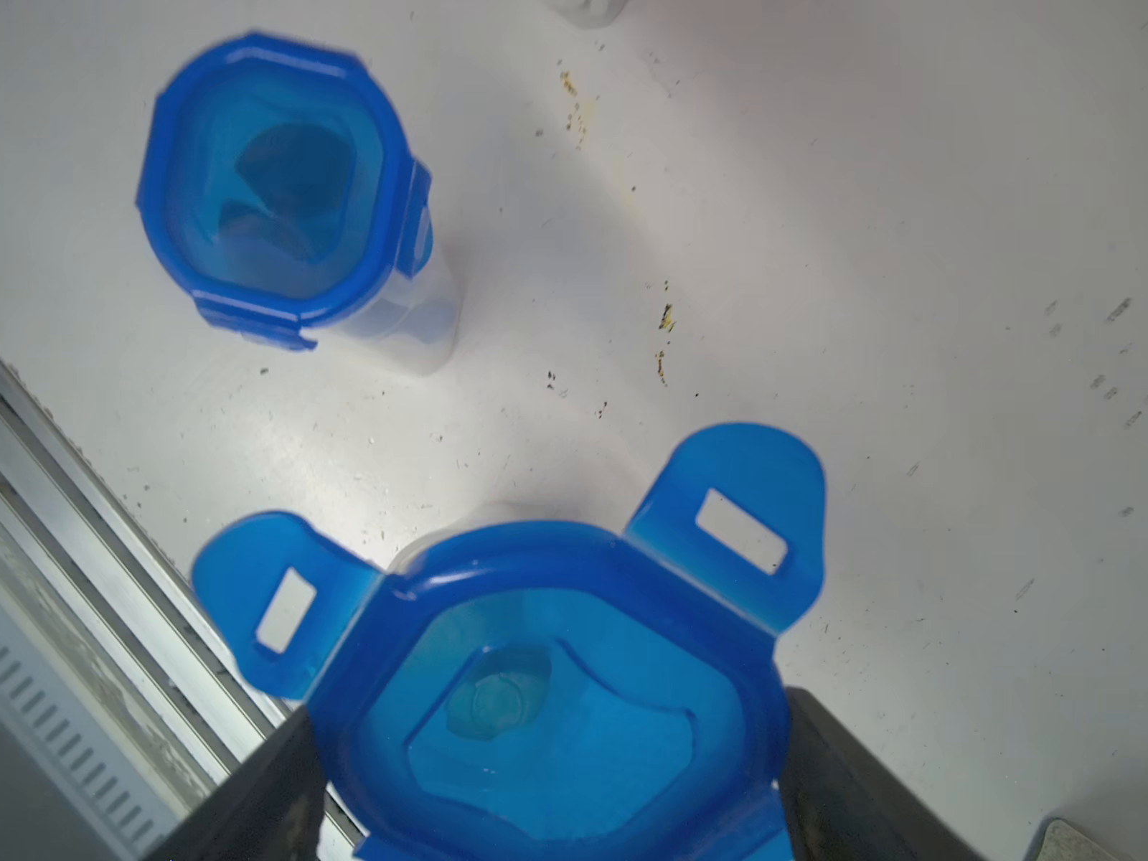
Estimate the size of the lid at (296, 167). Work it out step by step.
Physical size ≈ 8.3 cm
Edges: (167, 271), (385, 97)
Size in pixels = √((385 - 167)² + (271 - 97)²) = 279 px
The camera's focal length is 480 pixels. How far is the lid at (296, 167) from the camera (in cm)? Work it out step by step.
Depth = focal length · physical size / size in pixels = 480 · 8.3 / 279 = 14.3 cm
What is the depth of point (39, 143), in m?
0.300
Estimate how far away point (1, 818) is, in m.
0.290
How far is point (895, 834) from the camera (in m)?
0.061
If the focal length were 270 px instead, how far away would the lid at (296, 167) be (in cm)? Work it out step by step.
Depth = focal length · physical size / size in pixels = 270 · 8.3 / 279 = 8.0 cm
